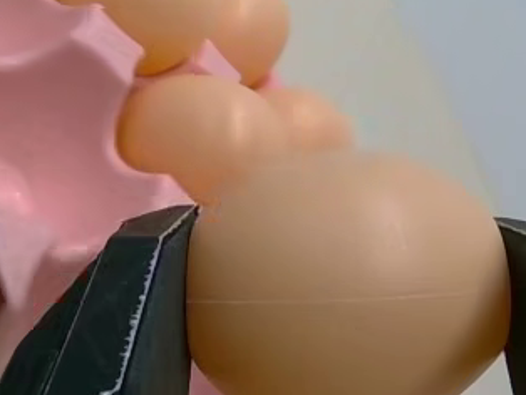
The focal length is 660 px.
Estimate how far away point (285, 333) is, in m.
0.084
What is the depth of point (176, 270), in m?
0.086
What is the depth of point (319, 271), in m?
0.084
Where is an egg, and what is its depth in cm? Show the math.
Location: (347, 280)
Endpoints: (188, 292), (508, 292)
Apparent size = 508 - 188 = 320 px
True size: about 4.3 cm
Depth = focal length * true size / apparent size = 660 * 4.3 / 320 = 8.9 cm
